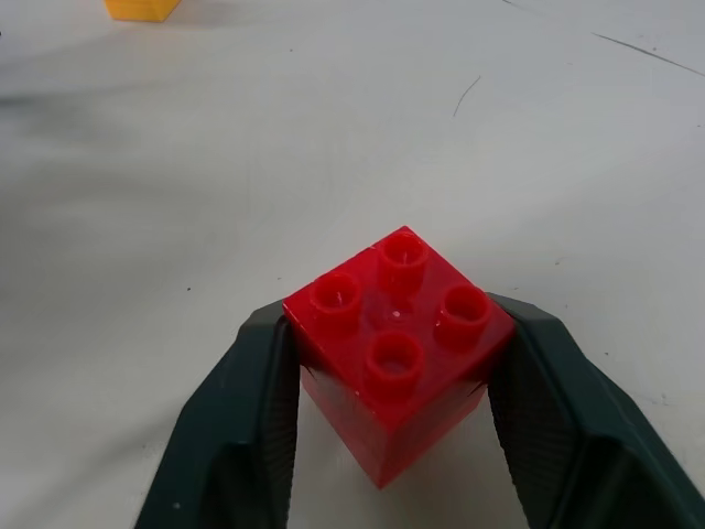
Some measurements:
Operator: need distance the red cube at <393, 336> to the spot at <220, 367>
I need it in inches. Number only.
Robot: 1.1
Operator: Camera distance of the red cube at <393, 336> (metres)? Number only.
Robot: 0.073
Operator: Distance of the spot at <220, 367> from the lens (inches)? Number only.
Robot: 2.7
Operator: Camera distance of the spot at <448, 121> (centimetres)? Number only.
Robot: 18.0
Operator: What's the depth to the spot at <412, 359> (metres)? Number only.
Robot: 0.072
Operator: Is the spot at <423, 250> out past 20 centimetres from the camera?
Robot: No.
